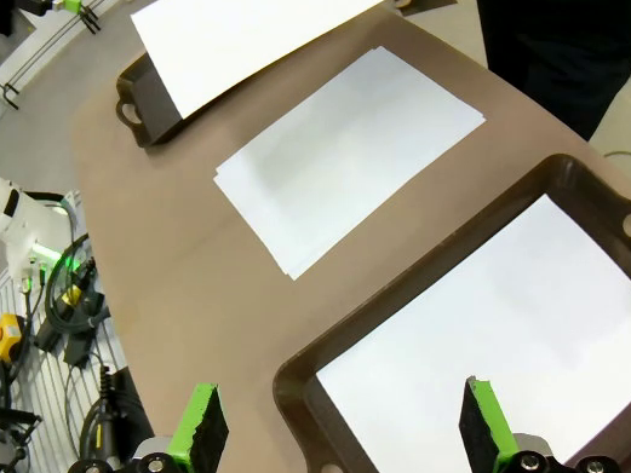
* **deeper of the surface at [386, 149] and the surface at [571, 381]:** The surface at [386, 149]
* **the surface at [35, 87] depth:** 324cm
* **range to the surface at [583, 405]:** 31cm
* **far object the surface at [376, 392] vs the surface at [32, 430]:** The surface at [32, 430]
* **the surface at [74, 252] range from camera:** 83cm
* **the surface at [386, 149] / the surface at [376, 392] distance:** 28cm
